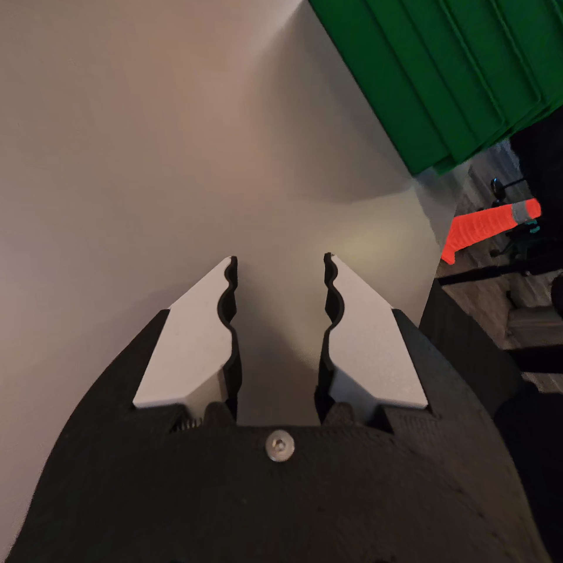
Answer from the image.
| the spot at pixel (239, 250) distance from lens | 18.4 centimeters. |
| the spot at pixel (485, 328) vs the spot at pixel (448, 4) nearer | The spot at pixel (448, 4). |
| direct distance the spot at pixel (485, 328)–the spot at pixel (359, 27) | 215.6 centimeters. |
